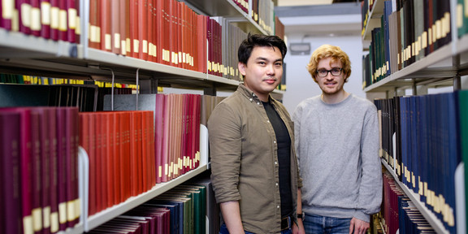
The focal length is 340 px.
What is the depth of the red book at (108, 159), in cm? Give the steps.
Edge pixels: (108, 111), (108, 207)
True size ≈ 27.9 cm
Apparent size = 207 - 111 = 96 px
Depth = focal length · true size / apparent size = 340 · 27.9 / 96 = 98.8 cm
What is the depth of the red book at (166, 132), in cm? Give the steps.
Edge pixels: (165, 94), (165, 181)
True size ≈ 33.9 cm
Apparent size = 181 - 94 = 87 px
Depth = focal length · true size / apparent size = 340 · 33.9 / 87 = 132.5 cm
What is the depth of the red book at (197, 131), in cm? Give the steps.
Edge pixels: (196, 94), (195, 168)
True size ≈ 34.5 cm
Apparent size = √((196 - 195)² + (168 - 94)²) = 74 px
Depth = focal length · true size / apparent size = 340 · 34.5 / 74 = 158.5 cm
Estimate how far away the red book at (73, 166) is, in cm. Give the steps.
Edge pixels: (71, 107), (73, 225)
True size ≈ 29.1 cm
Apparent size = √((73 - 71)² + (225 - 107)²) = 118 px
Depth = focal length · true size / apparent size = 340 · 29.1 / 118 = 83.8 cm
